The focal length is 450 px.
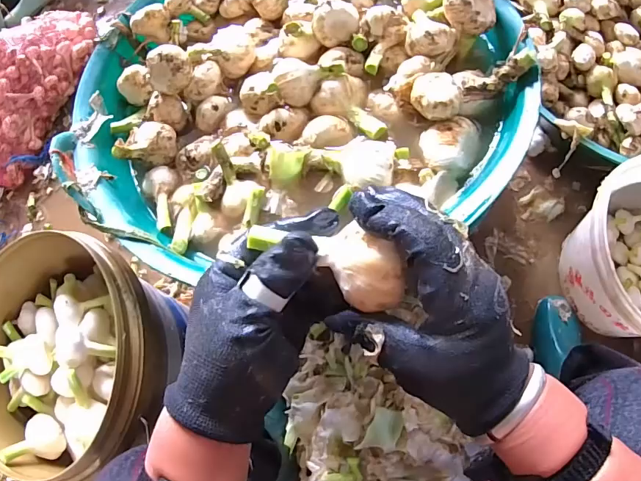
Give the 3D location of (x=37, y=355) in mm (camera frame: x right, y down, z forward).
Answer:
(-356, 135, 475)

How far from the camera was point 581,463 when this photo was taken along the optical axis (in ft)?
0.657

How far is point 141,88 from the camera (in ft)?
1.768

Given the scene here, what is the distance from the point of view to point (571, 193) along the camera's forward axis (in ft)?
2.485

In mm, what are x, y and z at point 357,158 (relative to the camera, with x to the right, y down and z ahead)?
(37, -84, 459)

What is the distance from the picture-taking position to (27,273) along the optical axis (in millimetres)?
520

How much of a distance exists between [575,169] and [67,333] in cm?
87.0

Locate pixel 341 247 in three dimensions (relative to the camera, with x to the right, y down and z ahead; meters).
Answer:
(0.012, 0.004, 0.252)

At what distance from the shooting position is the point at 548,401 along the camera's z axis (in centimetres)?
21.9

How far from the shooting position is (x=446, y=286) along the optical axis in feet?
0.698

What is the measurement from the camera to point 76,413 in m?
0.446

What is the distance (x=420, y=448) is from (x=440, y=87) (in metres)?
0.414

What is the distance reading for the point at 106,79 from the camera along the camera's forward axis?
0.537m

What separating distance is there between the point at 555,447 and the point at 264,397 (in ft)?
0.562

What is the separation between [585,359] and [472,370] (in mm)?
411

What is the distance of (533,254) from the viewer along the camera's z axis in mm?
724

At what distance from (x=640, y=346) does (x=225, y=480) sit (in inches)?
30.01
